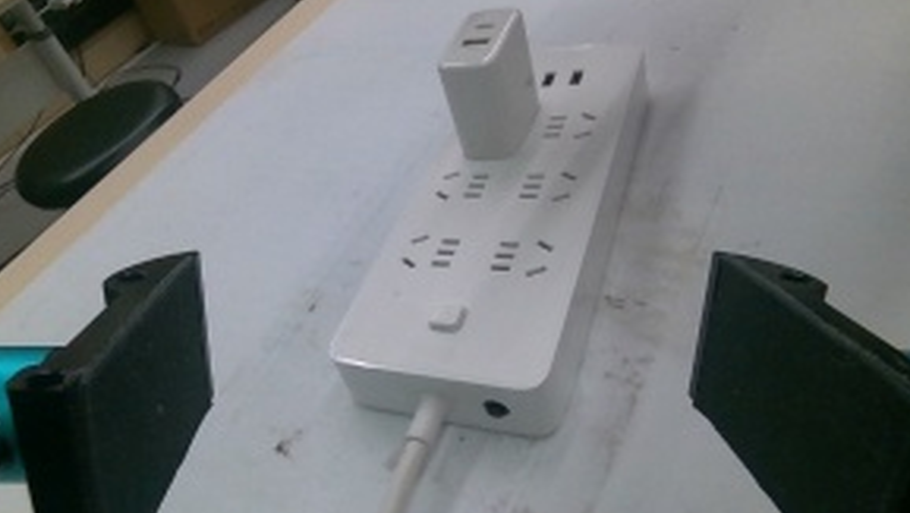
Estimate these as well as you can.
What is the real-world size of the small white charger block at (486,67) at its longest in meters? Format: JSON Answer: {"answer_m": 0.064}
What depth does the camera see the small white charger block at (486,67) at in meters? Format: JSON Answer: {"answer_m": 0.281}
Need depth of the power strip from the camera. Use meters. Format: JSON Answer: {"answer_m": 0.252}
